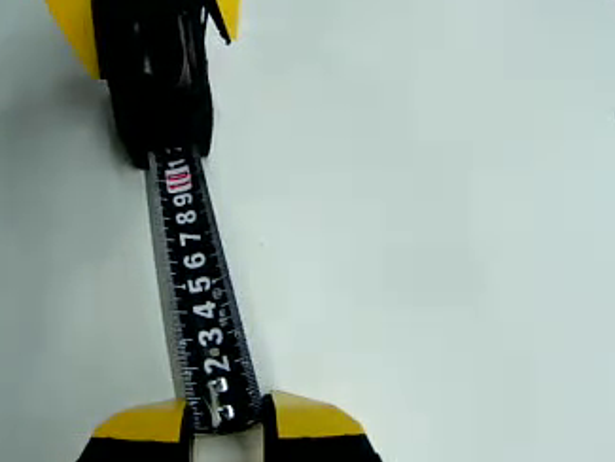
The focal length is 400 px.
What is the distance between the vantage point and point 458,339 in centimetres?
15.1

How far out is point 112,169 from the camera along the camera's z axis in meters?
0.17

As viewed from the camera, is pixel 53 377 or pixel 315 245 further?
pixel 315 245

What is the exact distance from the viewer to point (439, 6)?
320 mm

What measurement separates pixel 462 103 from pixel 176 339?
21.5cm

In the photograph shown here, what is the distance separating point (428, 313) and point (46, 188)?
0.18 m

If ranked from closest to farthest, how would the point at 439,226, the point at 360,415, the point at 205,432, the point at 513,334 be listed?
the point at 205,432 → the point at 360,415 → the point at 513,334 → the point at 439,226

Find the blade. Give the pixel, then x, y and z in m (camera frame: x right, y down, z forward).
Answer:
(197, 296), at (-0.037, 0.023, 0.132)

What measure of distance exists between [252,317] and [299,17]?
0.749ft

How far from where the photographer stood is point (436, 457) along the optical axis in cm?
12.5

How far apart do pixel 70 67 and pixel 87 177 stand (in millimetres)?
109

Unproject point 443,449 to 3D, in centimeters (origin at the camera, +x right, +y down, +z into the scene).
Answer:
(5.4, 7.9, 12.7)

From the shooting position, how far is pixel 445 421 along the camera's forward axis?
13.3 centimetres

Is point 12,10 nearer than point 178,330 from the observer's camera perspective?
No

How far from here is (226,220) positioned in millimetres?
166

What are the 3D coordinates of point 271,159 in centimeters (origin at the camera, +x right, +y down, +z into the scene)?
(-1.7, -3.4, 18.8)

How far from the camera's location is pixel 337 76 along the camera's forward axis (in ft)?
0.76

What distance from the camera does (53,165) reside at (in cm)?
17.1

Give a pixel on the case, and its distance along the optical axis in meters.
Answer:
[152, 40], 0.135 meters
